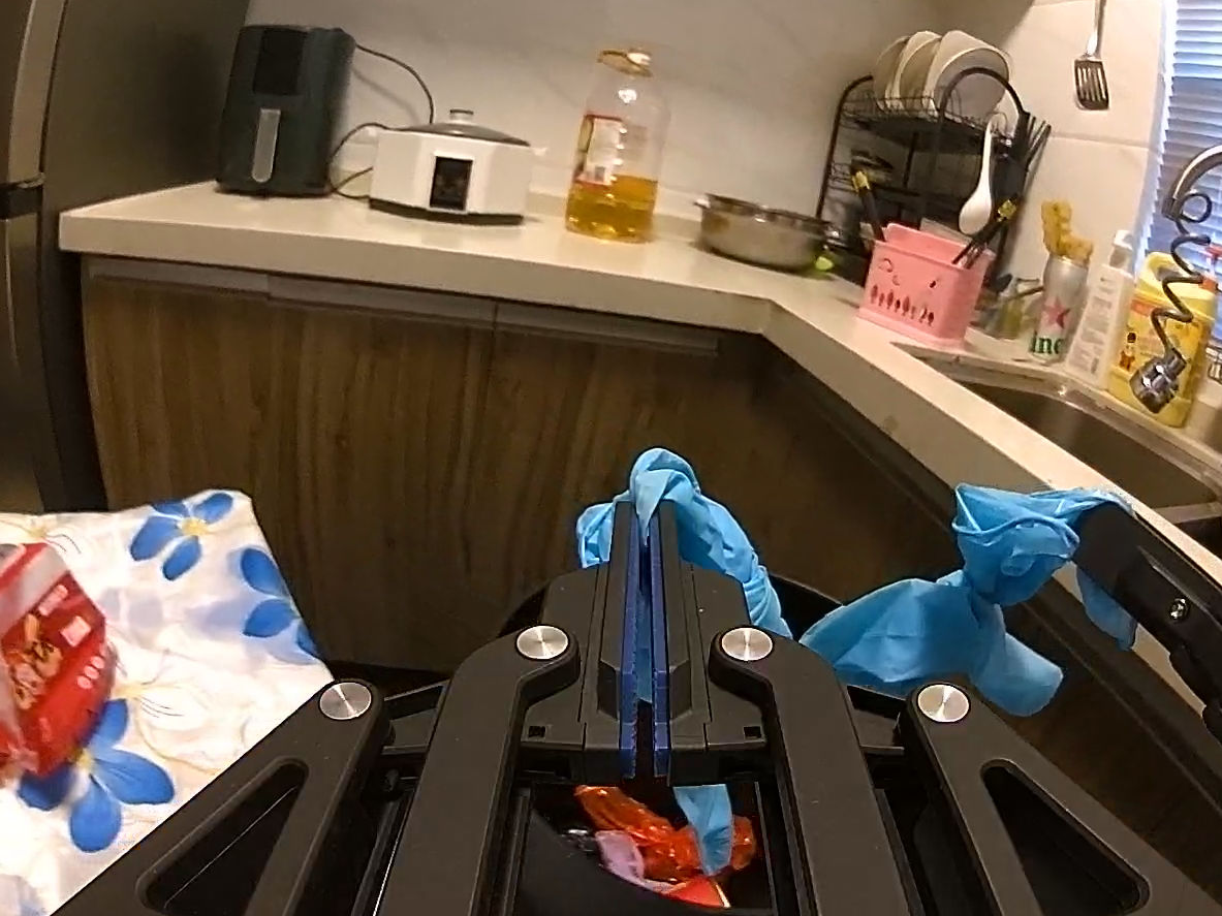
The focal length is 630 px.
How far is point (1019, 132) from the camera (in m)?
0.99
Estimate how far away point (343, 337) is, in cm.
72.0
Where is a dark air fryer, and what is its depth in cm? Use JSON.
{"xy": [282, 124], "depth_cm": 85.6}
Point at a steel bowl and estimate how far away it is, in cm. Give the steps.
Position in the image: (762, 232)
Opposite edges: (701, 221), (822, 250)
Size in the image = √((822 - 701)² + (250 - 221)²) = 124 px
Physical size ≈ 23.9 cm
Depth = focal length × physical size / size in the image = 630 × 23.9 / 124 = 121.4 cm
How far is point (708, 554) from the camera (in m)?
0.14
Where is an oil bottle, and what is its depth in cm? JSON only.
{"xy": [618, 155], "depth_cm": 103.7}
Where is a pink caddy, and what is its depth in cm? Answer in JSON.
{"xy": [922, 289], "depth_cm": 76.0}
